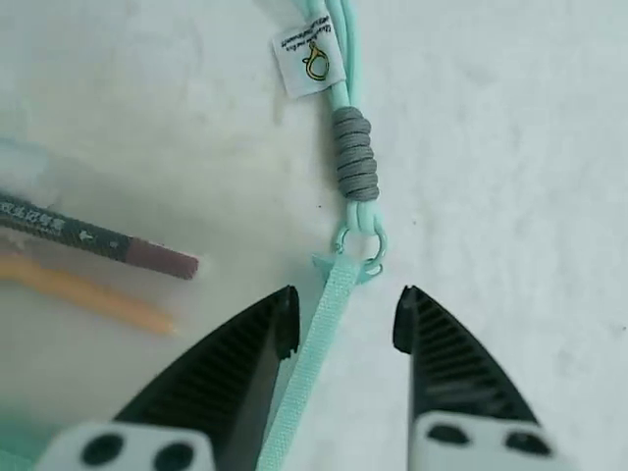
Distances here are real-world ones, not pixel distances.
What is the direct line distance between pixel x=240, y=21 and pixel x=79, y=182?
10.5 centimetres or so.
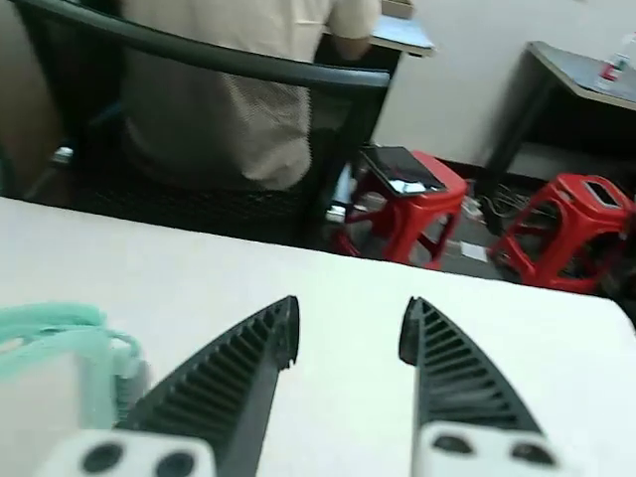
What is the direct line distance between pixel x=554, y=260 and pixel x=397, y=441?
127.1 centimetres or so.
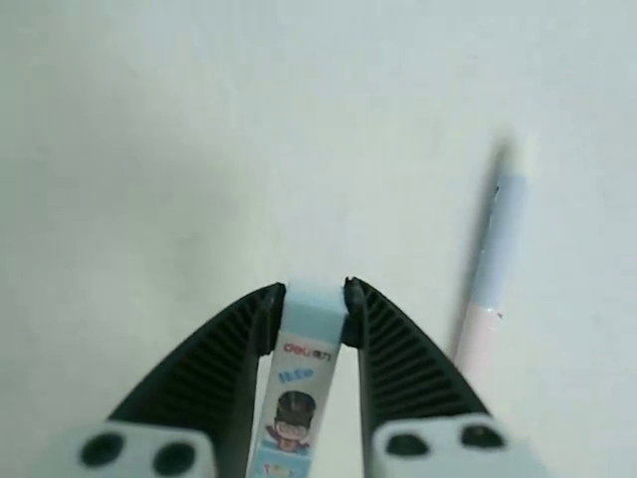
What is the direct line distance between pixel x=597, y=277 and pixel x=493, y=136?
8.0 centimetres or so.
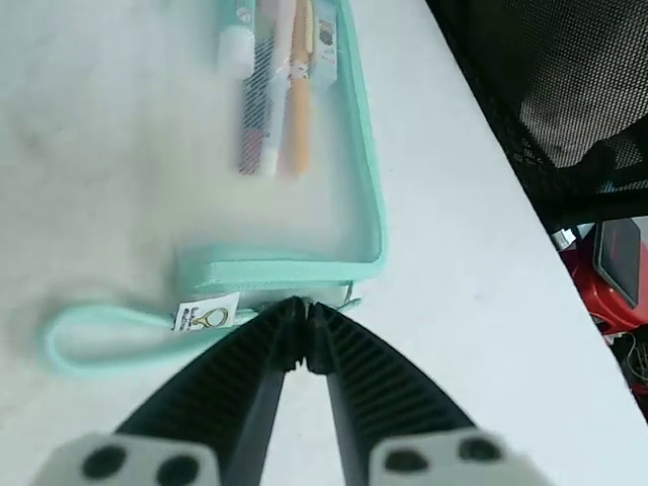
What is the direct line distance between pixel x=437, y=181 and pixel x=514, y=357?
16.1 centimetres or so.
